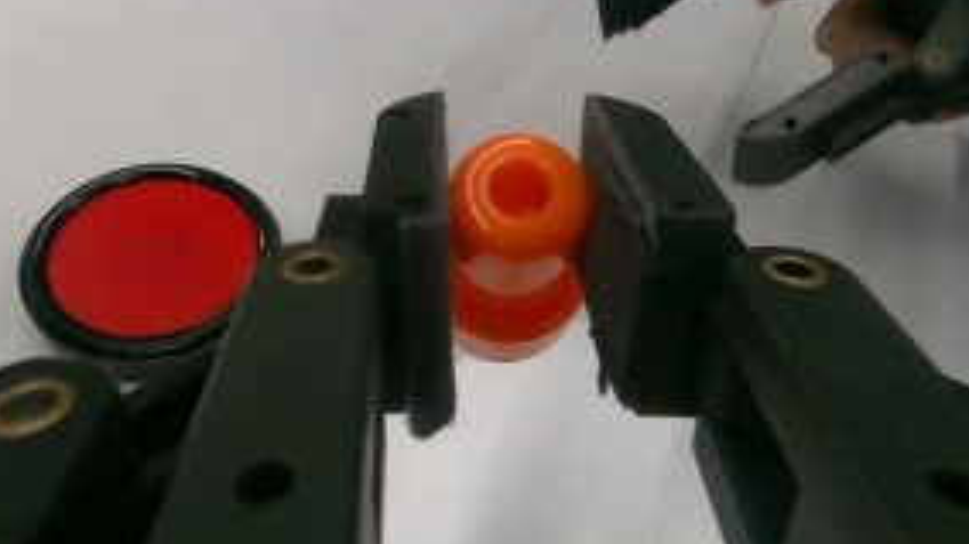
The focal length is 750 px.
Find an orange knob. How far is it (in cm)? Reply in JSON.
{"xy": [518, 186], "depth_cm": 10.7}
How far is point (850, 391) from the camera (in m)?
0.062
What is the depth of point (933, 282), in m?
0.268
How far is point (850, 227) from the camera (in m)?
0.280
